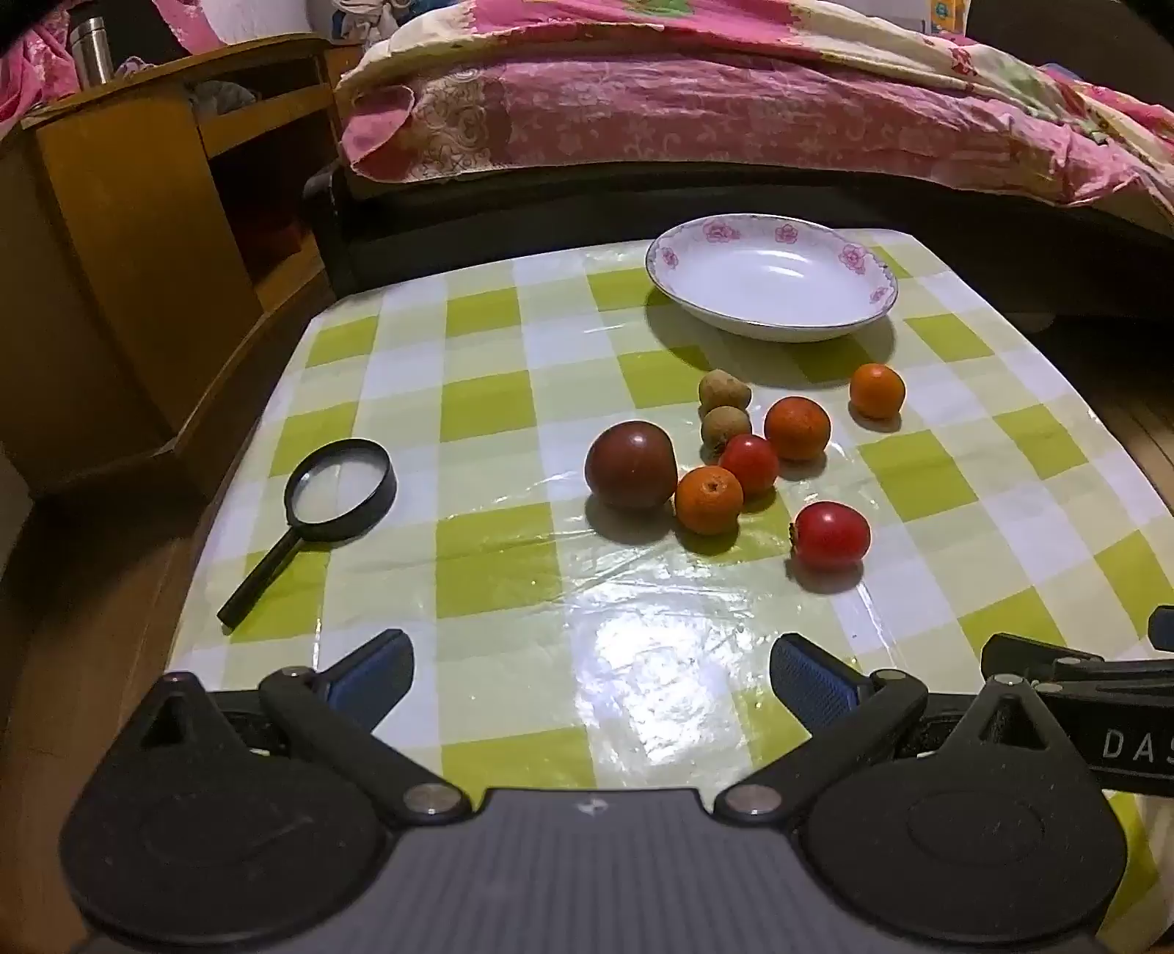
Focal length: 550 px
> What should the robot do to move the small red tomato at x=748, y=455 to where the white flowered plate at x=756, y=276 is? Give the distances along the camera's left/right, up/down and forward/back.
5.5 cm to the right; 15.5 cm up; 13.6 cm forward.
> Which is it for the white flowered plate at x=756, y=276 to reach the small orange at x=706, y=498: farther from the camera, or closer to it?
Closer.
> Compared with 2 cm, is the small orange at x=706, y=498 wider? Answer yes or no.
Yes.
